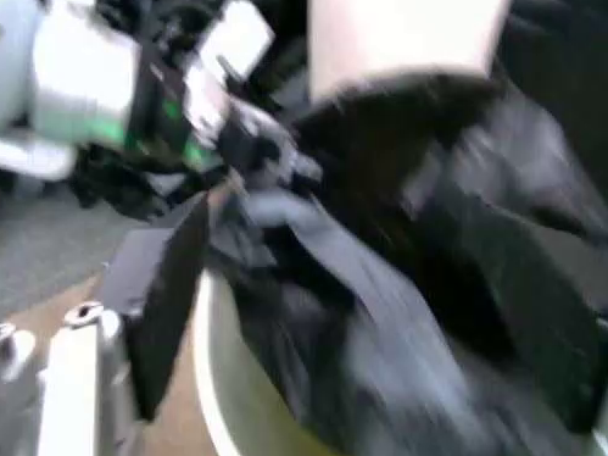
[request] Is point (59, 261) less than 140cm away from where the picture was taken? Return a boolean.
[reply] True
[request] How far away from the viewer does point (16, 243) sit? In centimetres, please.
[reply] Approx. 82.9cm.
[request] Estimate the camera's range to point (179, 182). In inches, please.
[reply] Approx. 33.0in.
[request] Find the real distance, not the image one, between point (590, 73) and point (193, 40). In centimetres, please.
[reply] Approx. 62.5cm.
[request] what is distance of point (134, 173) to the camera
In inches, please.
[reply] Approx. 33.2in.
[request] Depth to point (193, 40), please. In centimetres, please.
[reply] Approx. 74.0cm.
